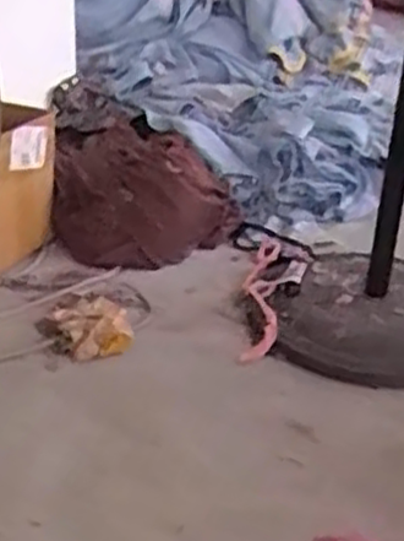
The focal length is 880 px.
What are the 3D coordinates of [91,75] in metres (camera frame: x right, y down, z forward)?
(-0.247, -0.432, 1.962)

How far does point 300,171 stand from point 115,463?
0.790 m

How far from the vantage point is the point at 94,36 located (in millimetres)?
1872

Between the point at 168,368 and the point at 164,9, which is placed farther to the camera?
the point at 164,9

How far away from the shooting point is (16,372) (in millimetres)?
1286

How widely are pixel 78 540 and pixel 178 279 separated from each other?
68.1 centimetres

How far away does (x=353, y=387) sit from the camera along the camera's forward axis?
1.299 m

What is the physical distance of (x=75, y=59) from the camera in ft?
6.144

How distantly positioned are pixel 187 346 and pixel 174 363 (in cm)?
4.9

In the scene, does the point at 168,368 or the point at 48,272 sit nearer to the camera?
the point at 168,368

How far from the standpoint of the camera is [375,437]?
1.190 metres

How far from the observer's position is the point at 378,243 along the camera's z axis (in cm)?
137.4

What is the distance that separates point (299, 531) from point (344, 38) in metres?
1.284

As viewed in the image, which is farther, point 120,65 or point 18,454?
point 120,65

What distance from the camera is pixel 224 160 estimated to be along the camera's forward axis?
1.740 m

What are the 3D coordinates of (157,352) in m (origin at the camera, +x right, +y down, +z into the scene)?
(-0.069, 0.127, 1.359)

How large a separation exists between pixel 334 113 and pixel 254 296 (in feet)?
2.186

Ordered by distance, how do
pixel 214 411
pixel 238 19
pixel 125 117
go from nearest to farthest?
1. pixel 214 411
2. pixel 125 117
3. pixel 238 19

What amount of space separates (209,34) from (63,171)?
604 millimetres

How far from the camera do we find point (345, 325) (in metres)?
1.401

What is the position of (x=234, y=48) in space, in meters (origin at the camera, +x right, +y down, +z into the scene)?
(0.069, -0.490, 1.990)

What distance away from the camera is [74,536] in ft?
3.298

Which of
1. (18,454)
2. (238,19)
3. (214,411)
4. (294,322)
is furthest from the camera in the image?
(238,19)
